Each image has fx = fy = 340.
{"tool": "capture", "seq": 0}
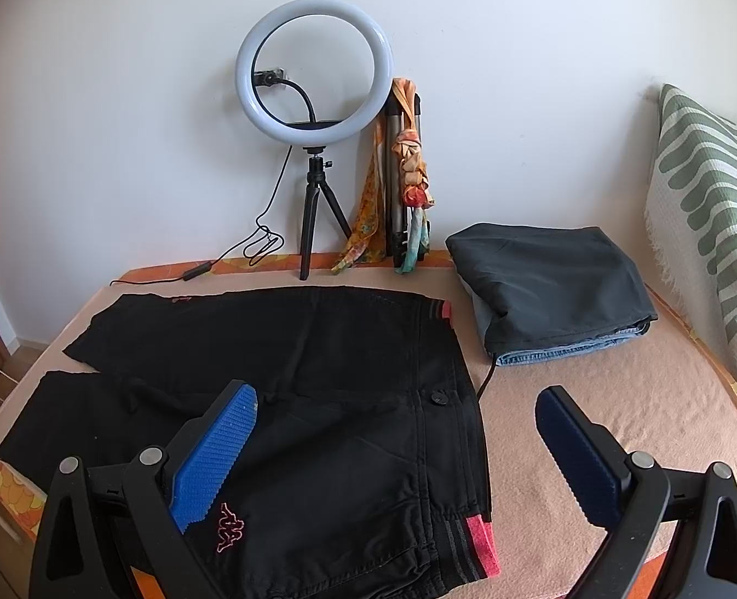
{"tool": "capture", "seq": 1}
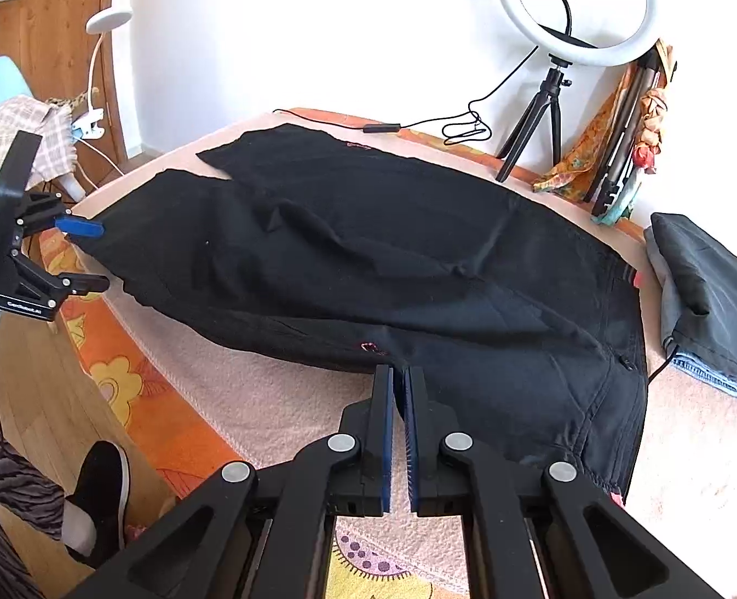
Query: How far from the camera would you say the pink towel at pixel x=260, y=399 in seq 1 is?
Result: approximately 20.7 cm
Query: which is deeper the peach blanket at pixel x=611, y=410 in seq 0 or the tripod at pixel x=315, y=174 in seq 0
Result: the tripod
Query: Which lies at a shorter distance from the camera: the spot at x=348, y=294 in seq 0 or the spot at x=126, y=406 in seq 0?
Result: the spot at x=126, y=406 in seq 0
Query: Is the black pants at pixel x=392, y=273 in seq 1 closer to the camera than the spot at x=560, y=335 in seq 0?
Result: yes
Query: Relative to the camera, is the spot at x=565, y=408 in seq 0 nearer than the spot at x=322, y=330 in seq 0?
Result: yes
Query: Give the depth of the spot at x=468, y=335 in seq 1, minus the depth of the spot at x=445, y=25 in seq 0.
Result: -20.5 cm
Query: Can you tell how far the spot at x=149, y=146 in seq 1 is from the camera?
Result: approximately 123.2 cm
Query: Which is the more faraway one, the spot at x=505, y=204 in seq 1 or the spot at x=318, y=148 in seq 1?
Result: the spot at x=318, y=148 in seq 1
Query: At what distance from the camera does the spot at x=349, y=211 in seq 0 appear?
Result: approximately 63.1 cm
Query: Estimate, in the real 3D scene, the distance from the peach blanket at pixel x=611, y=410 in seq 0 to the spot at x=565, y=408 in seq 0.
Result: approximately 30.1 cm
